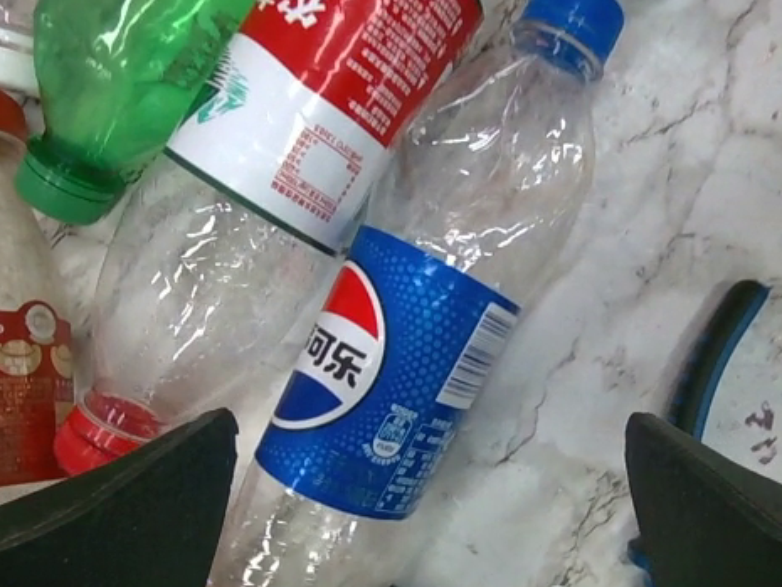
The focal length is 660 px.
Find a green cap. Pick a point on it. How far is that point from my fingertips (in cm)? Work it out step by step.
Where the fingertips would meet: pixel (429, 428), depth: about 14.9 cm
Green cap: pixel (74, 194), depth: about 22.5 cm
Forward = object depth - fingertip depth = 22.5 - 14.9 = 7.6 cm
Right of the fingertips: about -12.6 cm
Down from the fingertips: about -7.1 cm
Straight-line distance = sqrt(forward^2 + right^2 + down^2) = sqrt(7.6^2 + (-12.6)^2 + (-7.1)^2) = 16.3 cm
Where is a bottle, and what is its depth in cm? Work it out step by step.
Location: (475, 202)
Opposite edges: (329, 293), (487, 372)
Size in pixels = sqrt((487 - 329)^2 + (372 - 293)^2) = 177 px
Physical size: about 5.2 cm
Depth = focal length * physical size / size in pixels = 660 * 5.2 / 177 = 19.4 cm
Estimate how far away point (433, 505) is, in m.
0.24
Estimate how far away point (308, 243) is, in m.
0.20
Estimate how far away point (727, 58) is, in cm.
23.1
